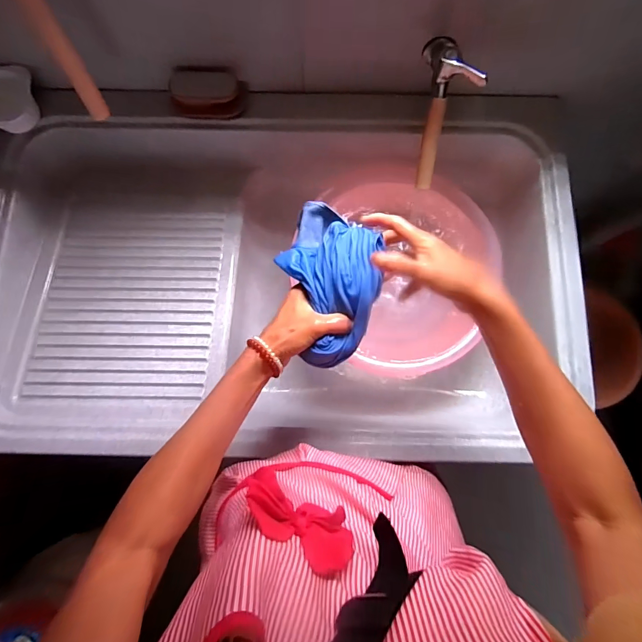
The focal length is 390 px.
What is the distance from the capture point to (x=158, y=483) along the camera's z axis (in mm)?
343

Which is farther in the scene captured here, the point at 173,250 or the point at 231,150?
the point at 231,150

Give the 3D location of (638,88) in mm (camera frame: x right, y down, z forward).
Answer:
(703, -515, 808)

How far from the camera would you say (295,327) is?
0.39 meters

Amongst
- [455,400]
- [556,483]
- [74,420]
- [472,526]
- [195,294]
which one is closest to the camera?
[556,483]

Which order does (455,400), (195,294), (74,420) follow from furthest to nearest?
1. (455,400)
2. (195,294)
3. (74,420)

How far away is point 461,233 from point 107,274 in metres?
0.60

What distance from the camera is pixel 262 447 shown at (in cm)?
52.7

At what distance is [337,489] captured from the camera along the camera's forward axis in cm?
40.3

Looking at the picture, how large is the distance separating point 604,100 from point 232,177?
88.7cm

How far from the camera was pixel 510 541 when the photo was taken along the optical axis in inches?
49.09

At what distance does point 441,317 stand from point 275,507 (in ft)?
1.51

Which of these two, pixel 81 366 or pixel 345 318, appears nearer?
pixel 345 318

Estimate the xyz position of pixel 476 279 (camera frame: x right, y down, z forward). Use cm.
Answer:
(14.6, -4.0, 35.8)

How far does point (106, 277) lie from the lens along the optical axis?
617 mm

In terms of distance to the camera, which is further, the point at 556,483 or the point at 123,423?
the point at 123,423

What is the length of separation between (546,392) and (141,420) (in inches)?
19.73

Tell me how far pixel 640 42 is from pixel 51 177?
3.915ft

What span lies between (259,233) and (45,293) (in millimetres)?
356

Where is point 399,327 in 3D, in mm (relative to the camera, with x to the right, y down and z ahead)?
(134, 9, 662)

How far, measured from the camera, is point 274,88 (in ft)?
1.93

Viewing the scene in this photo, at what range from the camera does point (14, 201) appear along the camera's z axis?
0.58 m

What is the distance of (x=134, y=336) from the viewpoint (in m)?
0.59
